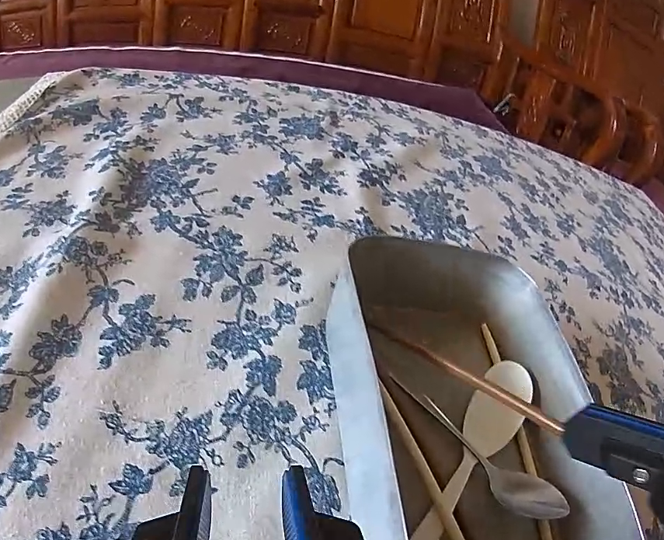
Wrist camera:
[request] The dark chopstick at (467,375) and the point at (182,487): which one is nearer to the camera? Answer in JSON.
[reply] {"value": "point at (182,487)"}
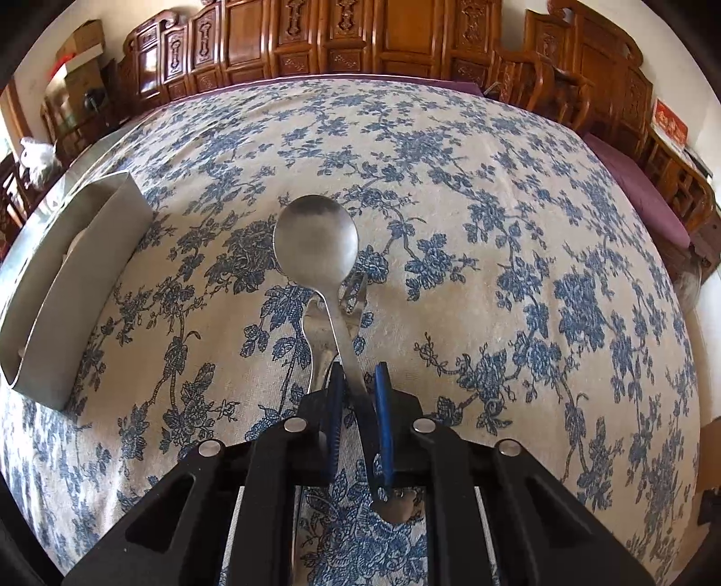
[request] The tablecloth at (495,203) and the metal spoon at (315,239): which one is nearer to the camera? Answer in JSON.
[reply] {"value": "metal spoon"}
